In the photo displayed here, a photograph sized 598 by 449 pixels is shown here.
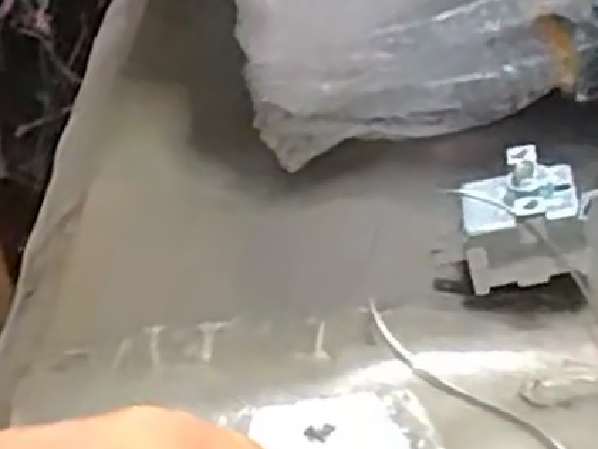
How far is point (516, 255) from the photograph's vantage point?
30.4 cm

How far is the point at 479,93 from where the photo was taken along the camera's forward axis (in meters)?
0.393

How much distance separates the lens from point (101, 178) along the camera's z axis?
398mm

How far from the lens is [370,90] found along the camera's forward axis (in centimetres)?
39.4

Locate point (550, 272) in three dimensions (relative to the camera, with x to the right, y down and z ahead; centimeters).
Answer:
(7.3, 1.4, 30.7)

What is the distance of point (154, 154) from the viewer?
40.6 centimetres

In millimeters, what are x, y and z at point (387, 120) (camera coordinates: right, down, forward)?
(32, -38, 395)

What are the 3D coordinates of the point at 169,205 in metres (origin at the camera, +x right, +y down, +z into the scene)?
(-0.042, -0.007, 0.378)

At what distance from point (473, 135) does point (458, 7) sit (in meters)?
0.047

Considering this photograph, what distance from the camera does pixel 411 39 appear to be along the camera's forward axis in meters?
0.389

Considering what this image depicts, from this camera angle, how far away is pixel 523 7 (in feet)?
1.261

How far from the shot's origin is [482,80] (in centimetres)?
39.2

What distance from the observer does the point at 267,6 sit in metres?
0.374

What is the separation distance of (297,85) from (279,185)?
0.040 m
